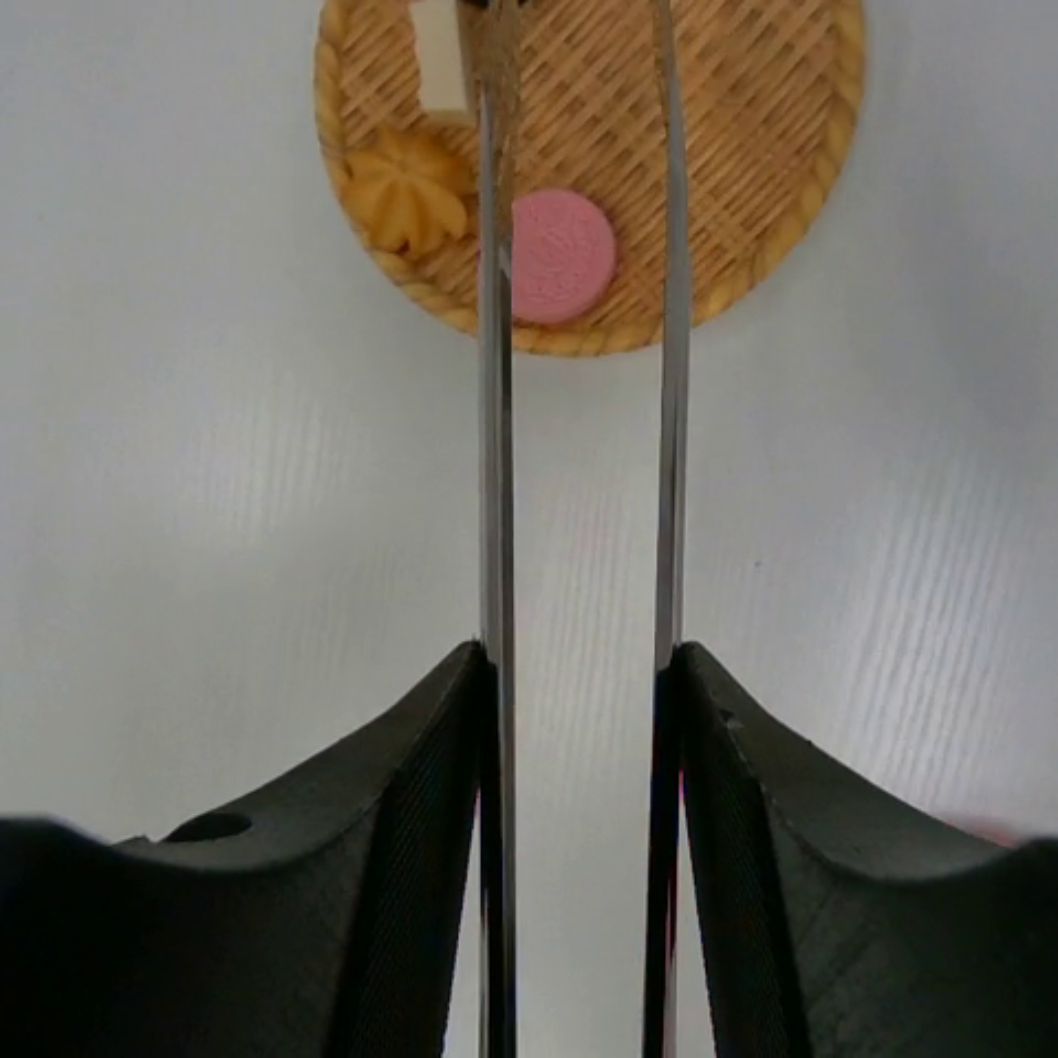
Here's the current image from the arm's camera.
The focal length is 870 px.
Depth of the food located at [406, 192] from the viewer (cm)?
Around 27.7 cm.
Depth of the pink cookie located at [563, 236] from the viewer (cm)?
Around 27.9 cm.
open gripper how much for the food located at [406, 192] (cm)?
Close to 3.8 cm.
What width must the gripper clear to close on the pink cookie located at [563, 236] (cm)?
Something like 3.4 cm.
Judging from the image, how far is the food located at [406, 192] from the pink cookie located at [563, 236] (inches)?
Just about 2.1 in.
